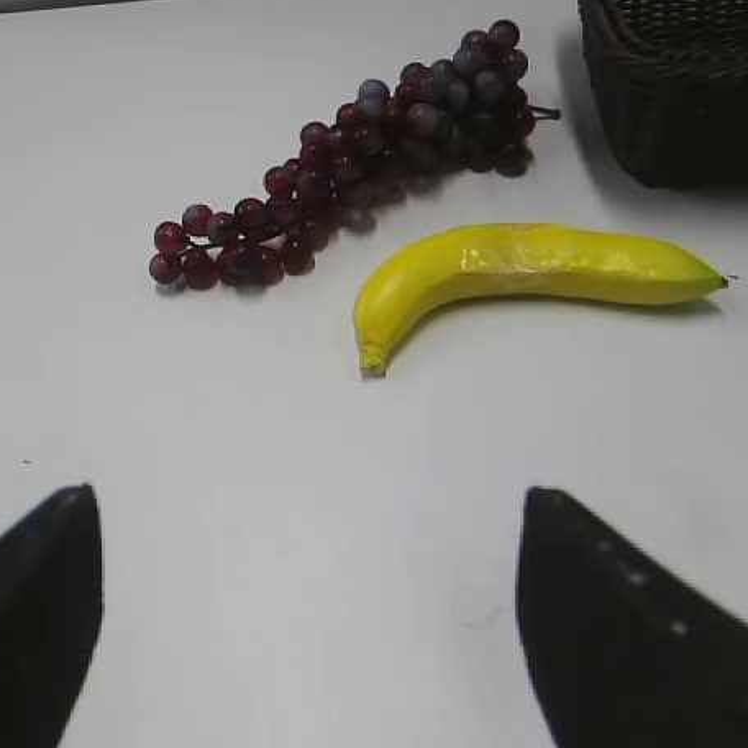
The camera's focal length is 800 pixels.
Q1. How far are the tips of the gripper jaws from the banana at <527, 278>? Use cm.
A1. 31.4

